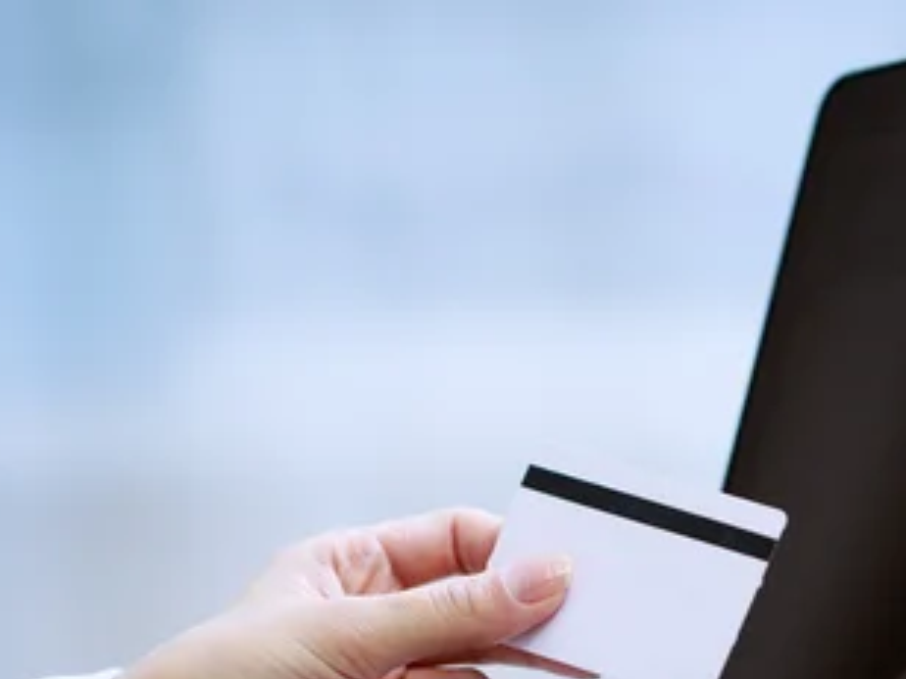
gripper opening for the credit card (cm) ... 7.6
